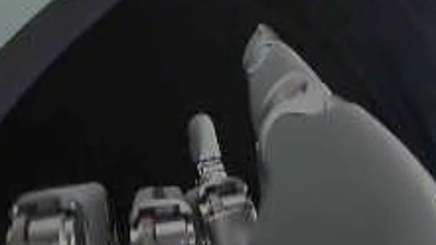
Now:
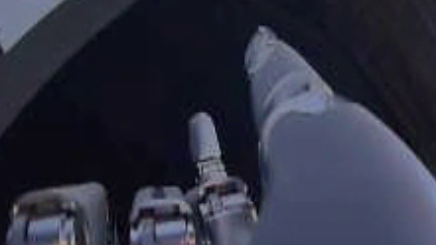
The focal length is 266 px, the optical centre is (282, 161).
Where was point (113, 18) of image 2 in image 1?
[93, 22]
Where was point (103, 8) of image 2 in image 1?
[82, 13]
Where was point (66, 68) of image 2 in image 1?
[47, 72]
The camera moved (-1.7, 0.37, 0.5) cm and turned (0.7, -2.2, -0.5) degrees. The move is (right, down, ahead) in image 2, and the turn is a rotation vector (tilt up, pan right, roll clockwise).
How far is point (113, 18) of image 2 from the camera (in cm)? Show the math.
In image 1: (93, 22)
Lens distortion: too large to triangulate
Depth ≈ 28.6 cm
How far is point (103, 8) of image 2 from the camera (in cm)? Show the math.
In image 1: (82, 13)
Lens distortion: too large to triangulate
Depth ≈ 26.1 cm
